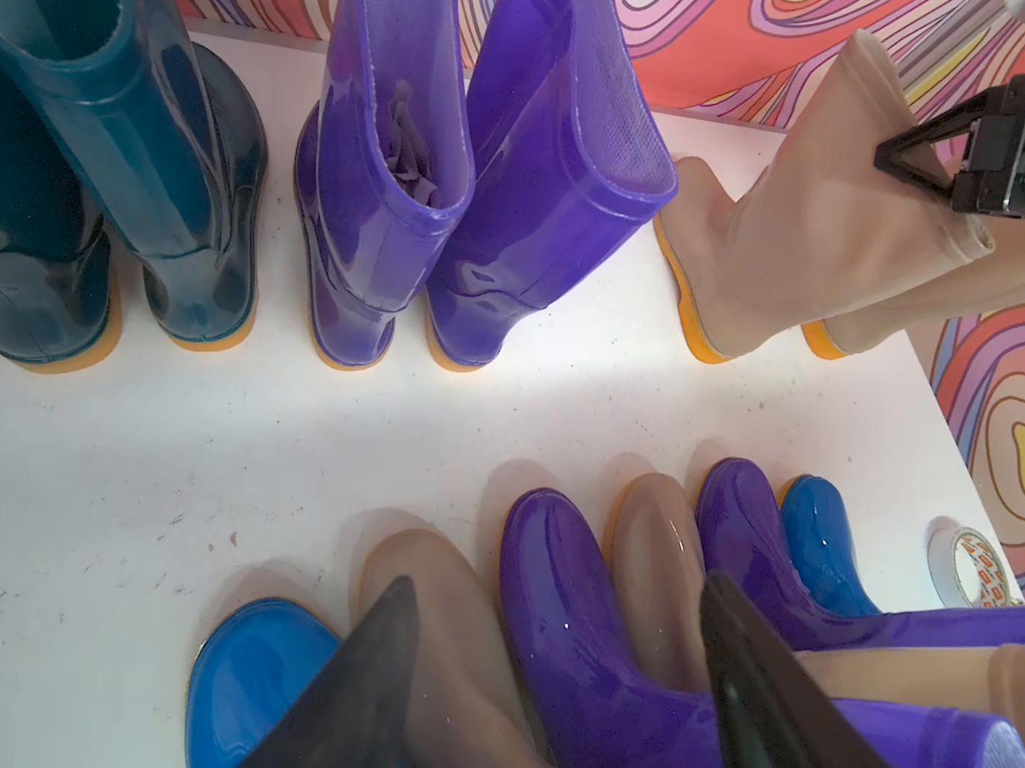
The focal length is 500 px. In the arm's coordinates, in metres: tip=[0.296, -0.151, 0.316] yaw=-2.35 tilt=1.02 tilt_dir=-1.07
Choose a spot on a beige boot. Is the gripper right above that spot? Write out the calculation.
Beige boot: pixel (834, 238)
Going straight down, the gripper lands at: (370, 604)
Offset right in the image: about 0.274 m
Offset up in the image: about 0.228 m
Image right, in the arm's axes = (cos(yaw), sin(yaw)) = (cos(-2.35), sin(-2.35)) = (-0.703, -0.711)
Image up, in the arm's axes = (-sin(yaw), cos(yaw)) = (0.711, -0.703)
Move = offset right * image right + offset up * image up = 0.274 * (-0.703, -0.711) + 0.228 * (0.711, -0.703) = (-0.031, -0.355) m
Goal = tip + move = (0.296, -0.151) + (-0.031, -0.355) = (0.265, -0.506) m
Length of the move = sqrt((-0.031)^2 + (-0.355)^2) = 0.356 m
Lined up (within 0.02 m)? 0.356 >= 0.02, so no
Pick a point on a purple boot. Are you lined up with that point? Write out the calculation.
Purple boot: pixel (573, 160)
Going straight down, the gripper lands at: (370, 604)
Offset right in the image: about 0.022 m
Offset up in the image: about 0.144 m
Image right, in the arm's axes = (cos(yaw), sin(yaw)) = (cos(-2.35), sin(-2.35)) = (-0.703, -0.711)
Image up, in the arm's axes = (-sin(yaw), cos(yaw)) = (0.711, -0.703)
Move = offset right * image right + offset up * image up = 0.022 * (-0.703, -0.711) + 0.144 * (0.711, -0.703) = (0.087, -0.117) m
Goal = tip + move = (0.296, -0.151) + (0.087, -0.117) = (0.383, -0.268) m
Length of the move = sqrt(0.087^2 + (-0.117)^2) = 0.146 m
Lined up (within 0.02 m)? 0.146 >= 0.02, so no
